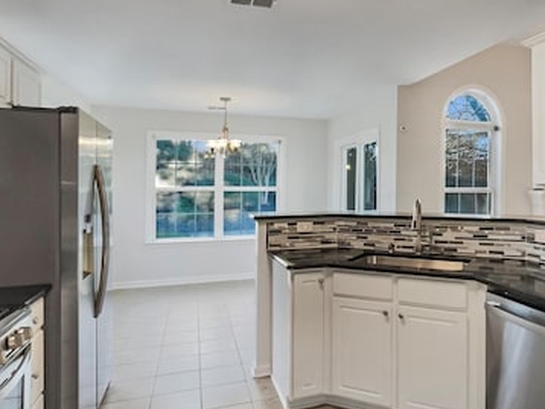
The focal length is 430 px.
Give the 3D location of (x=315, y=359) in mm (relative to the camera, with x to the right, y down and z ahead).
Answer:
(280, 968, 2626)

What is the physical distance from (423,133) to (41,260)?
3840 mm

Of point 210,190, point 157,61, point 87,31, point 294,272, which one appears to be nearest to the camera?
point 294,272

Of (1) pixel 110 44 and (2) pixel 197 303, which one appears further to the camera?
(2) pixel 197 303

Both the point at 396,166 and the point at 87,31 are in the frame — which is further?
the point at 396,166

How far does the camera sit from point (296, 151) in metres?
7.09

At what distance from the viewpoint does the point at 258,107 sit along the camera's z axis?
6.27 m

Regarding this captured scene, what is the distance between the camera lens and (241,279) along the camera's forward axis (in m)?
6.86

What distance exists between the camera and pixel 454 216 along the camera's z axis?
2.78 metres

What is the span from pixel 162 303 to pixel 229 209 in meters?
1.94

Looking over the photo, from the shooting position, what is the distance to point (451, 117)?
15.8 feet

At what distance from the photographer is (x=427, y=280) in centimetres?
223

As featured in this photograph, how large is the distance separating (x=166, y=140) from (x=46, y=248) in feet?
15.3

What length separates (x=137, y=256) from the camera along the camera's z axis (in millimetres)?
6564

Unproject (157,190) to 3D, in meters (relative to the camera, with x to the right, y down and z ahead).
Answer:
(-1.59, -0.17, 6.71)

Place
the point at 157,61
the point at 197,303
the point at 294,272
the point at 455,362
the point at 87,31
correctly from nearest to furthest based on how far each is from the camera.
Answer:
1. the point at 455,362
2. the point at 294,272
3. the point at 87,31
4. the point at 157,61
5. the point at 197,303

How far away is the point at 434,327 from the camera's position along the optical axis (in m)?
2.21

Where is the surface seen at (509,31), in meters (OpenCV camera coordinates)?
(1.65, -1.21, 2.85)

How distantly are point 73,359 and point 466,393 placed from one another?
6.65 ft

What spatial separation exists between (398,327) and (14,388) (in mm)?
1753

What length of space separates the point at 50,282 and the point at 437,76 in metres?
4.21

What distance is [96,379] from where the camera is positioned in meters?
2.72

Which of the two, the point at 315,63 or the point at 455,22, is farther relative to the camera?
the point at 315,63
